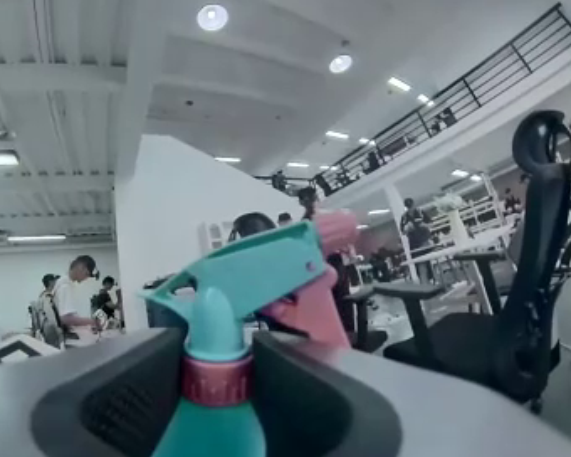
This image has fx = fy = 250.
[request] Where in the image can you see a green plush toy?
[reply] Not in the image.
[request] Looking at this photo, what's the depth of pixel (215,425)?
[reply] ~3.7 in.
[request] Find a pink collar and give the pixel.
[reply] (217,380)
